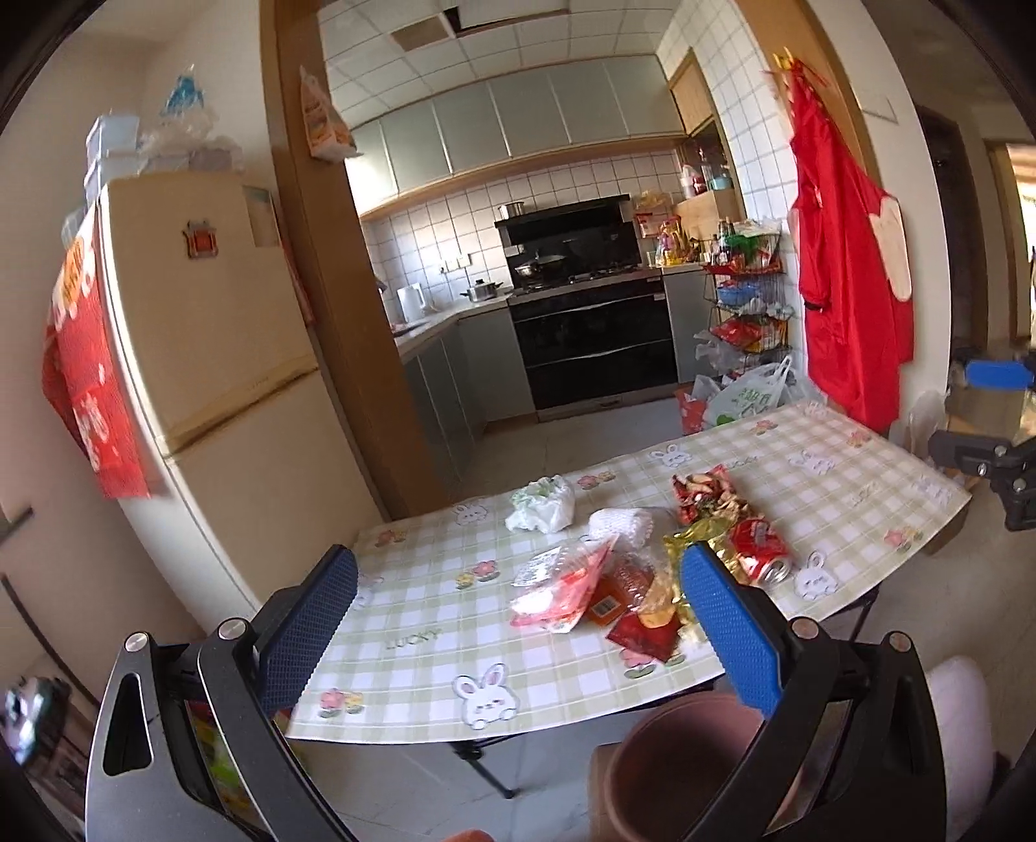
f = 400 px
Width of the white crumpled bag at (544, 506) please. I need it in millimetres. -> 112mm
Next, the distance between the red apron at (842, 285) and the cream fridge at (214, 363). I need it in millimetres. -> 1406mm
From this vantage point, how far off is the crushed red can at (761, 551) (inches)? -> 18.1in
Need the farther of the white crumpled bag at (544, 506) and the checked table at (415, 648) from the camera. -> the white crumpled bag
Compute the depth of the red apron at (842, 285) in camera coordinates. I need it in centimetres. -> 71.2cm
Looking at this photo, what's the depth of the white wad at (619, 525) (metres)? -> 0.565m
